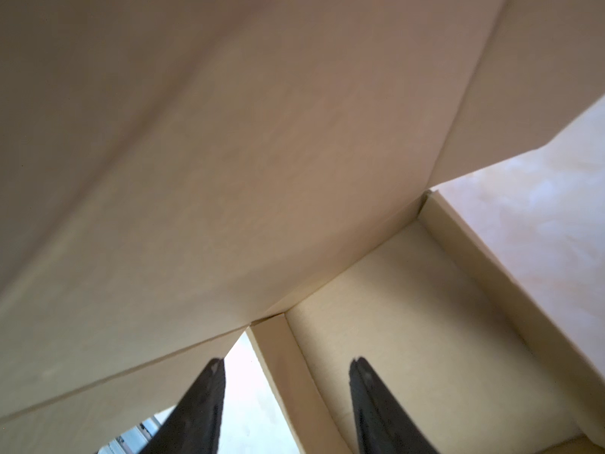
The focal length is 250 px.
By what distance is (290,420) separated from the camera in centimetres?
17.5

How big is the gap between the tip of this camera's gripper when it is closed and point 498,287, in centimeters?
14.9

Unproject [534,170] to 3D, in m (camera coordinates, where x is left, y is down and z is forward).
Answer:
(-0.156, -0.036, 0.184)

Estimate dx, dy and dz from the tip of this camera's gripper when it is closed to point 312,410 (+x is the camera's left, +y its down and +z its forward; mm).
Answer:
(-15, 79, 99)

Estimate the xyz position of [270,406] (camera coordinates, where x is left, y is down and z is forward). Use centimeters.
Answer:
(2.9, 14.5, 21.6)

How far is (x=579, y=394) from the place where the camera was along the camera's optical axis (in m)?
0.152

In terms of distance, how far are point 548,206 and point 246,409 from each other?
27.2cm

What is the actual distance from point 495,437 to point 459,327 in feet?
0.208

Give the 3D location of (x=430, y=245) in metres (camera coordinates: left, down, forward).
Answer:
(-0.094, 0.013, 0.197)

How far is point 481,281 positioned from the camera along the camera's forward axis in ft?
0.587

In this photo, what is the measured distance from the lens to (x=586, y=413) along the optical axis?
6.06 inches

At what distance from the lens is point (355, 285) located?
210 millimetres

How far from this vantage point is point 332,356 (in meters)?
0.207

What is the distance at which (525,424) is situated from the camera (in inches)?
6.58

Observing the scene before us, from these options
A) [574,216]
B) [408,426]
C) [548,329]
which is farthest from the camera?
[574,216]

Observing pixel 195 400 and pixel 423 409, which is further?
pixel 423 409

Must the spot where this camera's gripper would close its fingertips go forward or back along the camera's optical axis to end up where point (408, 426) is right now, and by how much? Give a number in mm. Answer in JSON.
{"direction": "back", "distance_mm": 29}

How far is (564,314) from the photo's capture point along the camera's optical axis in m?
0.169

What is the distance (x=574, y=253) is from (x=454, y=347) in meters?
0.091

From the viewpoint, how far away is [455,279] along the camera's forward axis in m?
0.189

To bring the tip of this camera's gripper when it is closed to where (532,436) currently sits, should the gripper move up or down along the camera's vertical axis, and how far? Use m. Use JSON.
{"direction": "down", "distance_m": 0.069}

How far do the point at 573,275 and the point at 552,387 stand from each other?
66 millimetres

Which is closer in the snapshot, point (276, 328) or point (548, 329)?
point (548, 329)

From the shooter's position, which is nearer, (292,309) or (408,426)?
(408,426)

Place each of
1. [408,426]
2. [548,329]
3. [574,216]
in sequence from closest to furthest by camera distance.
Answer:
1. [408,426]
2. [548,329]
3. [574,216]

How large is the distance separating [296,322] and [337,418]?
73 millimetres

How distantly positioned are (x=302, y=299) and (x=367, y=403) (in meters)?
0.138
